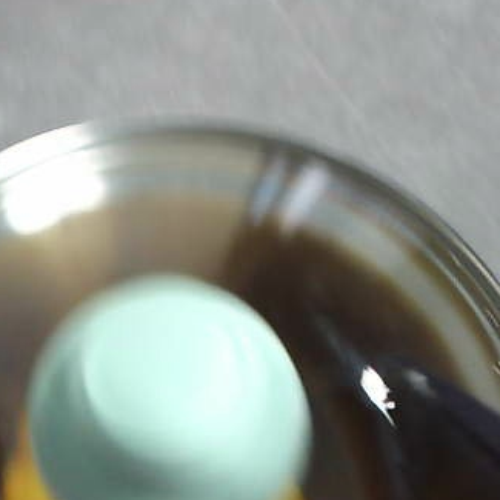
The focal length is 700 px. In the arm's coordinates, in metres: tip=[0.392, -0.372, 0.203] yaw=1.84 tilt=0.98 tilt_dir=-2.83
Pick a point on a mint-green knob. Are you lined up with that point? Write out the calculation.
Mint-green knob: pixel (168, 406)
Spot straight below the gripper: (172, 382)
Offset right in the image ≈ 0.001 m
Offset up in the image ≈ -0.012 m
Image right, in the arm's axes = (cos(yaw), sin(yaw)) = (cos(1.84), sin(1.84)) = (-0.266, 0.964)
Image up, in the arm's axes = (-sin(yaw), cos(yaw)) = (-0.964, -0.266)
Move = offset right · image right + offset up · image up = 0.001 · (-0.266, 0.964) + (-0.012) · (-0.964, -0.266) = (0.011, 0.004) m
Goal = tip + move = (0.392, -0.372) + (0.011, 0.004) = (0.403, -0.368) m
Distance to move = √(0.011² + 0.004²) = 0.012 m
Lined up (within 0.02 m)? 0.012 < 0.02, so yes
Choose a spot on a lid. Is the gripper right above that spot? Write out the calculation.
Lid: pixel (123, 213)
Spot straight below the gripper: (172, 382)
Offset right in the image ≈ -0.014 m
Offset up in the image ≈ 0.059 m
Image right, in the arm's axes = (cos(yaw), sin(yaw)) = (cos(1.84), sin(1.84)) = (-0.266, 0.964)
Image up, in the arm's axes = (-sin(yaw), cos(yaw)) = (-0.964, -0.266)
Move = offset right · image right + offset up · image up = -0.014 · (-0.266, 0.964) + 0.059 · (-0.964, -0.266) = (-0.053, -0.029) m
Goal = tip + move = (0.392, -0.372) + (-0.053, -0.029) = (0.339, -0.401) m
Distance to move = √((-0.053)² + (-0.029)²) = 0.060 m
Lined up (within 0.02 m)? 0.060 ≥ 0.02, so no
